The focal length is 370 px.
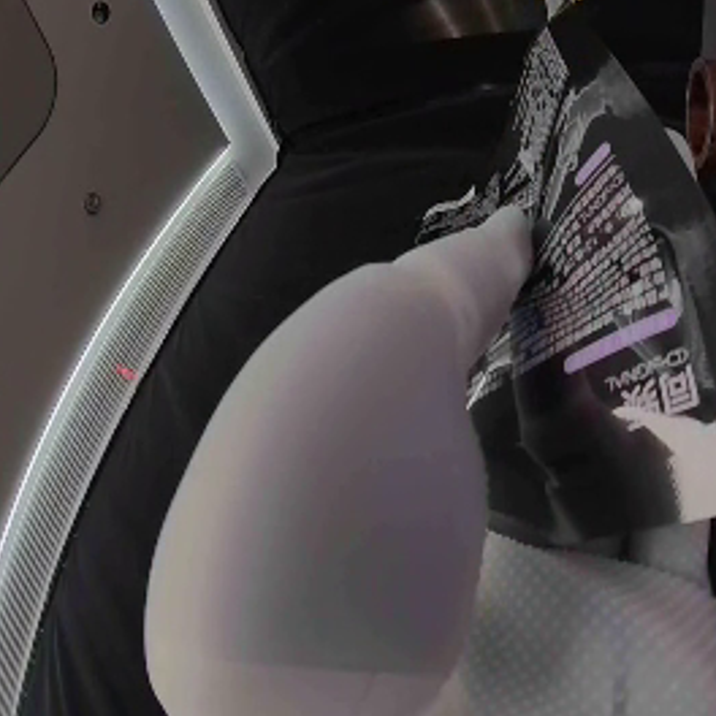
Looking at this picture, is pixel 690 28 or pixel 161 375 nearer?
pixel 690 28

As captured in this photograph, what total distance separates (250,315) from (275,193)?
0.559 m

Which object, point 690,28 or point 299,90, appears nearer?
point 690,28

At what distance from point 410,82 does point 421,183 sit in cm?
37.1

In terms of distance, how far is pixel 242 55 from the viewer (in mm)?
1348

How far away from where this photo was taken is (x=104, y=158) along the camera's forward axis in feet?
3.585

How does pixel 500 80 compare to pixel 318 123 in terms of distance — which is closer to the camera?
pixel 500 80

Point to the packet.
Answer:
[622,286]

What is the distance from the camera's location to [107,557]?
3.316 ft

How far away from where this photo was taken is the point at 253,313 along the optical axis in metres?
1.174

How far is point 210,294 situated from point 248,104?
689 millimetres

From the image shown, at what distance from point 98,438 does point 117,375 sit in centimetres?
20.9

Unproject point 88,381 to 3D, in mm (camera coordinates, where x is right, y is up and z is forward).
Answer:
(-1017, -76, 1200)

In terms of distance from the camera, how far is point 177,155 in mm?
1306

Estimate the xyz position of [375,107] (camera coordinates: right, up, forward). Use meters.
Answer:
(0.047, 0.768, 1.282)

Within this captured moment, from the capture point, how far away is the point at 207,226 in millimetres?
1456

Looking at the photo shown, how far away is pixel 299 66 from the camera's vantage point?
130.0 cm

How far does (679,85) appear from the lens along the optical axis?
2.177 ft
